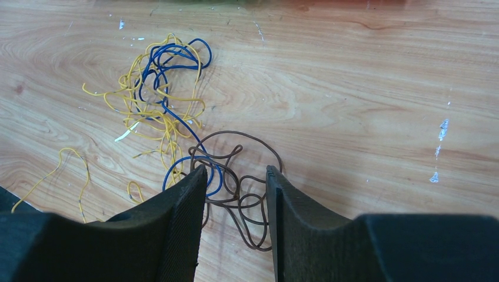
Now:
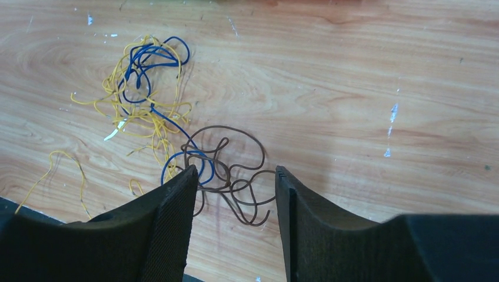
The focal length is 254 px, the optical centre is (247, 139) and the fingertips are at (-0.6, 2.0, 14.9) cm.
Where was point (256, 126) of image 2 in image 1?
[275, 136]
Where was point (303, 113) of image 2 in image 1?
[331, 124]
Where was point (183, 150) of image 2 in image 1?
[191, 154]
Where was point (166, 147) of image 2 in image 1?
[173, 151]
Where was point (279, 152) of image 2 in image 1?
[299, 167]
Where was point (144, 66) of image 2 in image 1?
[164, 67]
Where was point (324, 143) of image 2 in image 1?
[354, 160]
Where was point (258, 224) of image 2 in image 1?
[266, 249]
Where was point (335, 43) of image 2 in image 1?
[371, 49]
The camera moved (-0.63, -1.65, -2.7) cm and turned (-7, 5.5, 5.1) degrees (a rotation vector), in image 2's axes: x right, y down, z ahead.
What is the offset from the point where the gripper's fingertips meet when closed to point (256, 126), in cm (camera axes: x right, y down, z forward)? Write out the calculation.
Same point in image 1: (275, 136)
Lens distortion: small
Without the rotation = (275, 136) rotated by (7, -5.5, -5.1) degrees = (249, 103)
Disparity in y = 103 - 126 = -23 px
Pixels from centre = 103 - 139 = -36 px
Depth = (focal length * move down - pixels from centre * move ahead) / disparity = (254 * (-1.65) - (-36) * (-2.7)) / (-23) = (-419.1 - 97.2) / (-23) = -516.3 / (-23) = 22.4 cm
Right of the camera = (x - centre x) * depth / focal length = (256 - 247) * 22.4 / 254 = 0.8 cm
Down from the camera = (y - centre y) * depth / focal length = (126 - 139) * 22.4 / 254 = -1.1 cm
Offset = (right, down, depth) - fingertips = (0.8, -1.1, 22.4) - (-0.6, 2.0, 14.9) = (1.4, -3.1, 7.5) cm
If I closed now, would that point be between the fingertips? no
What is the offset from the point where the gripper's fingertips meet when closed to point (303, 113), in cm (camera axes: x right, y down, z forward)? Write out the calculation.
Same point in image 1: (331, 124)
Lens distortion: small
Without the rotation = (331, 124) rotated by (7, -5.5, -5.1) degrees = (303, 87)
Disparity in y = 87 - 113 = -26 px
Pixels from centre = 87 - 139 = -52 px
Depth = (focal length * move down - pixels from centre * move ahead) / disparity = (254 * (-1.65) - (-52) * (-2.7)) / (-26) = (-419.1 - 140.4) / (-26) = -559.5 / (-26) = 21.5 cm
Right of the camera = (x - centre x) * depth / focal length = (303 - 247) * 21.5 / 254 = 4.7 cm
Down from the camera = (y - centre y) * depth / focal length = (113 - 139) * 21.5 / 254 = -2.2 cm
Offset = (right, down, depth) - fingertips = (4.7, -2.2, 21.5) - (-0.6, 2.0, 14.9) = (5.3, -4.2, 6.6) cm
If I closed now, would that point be between the fingertips? no
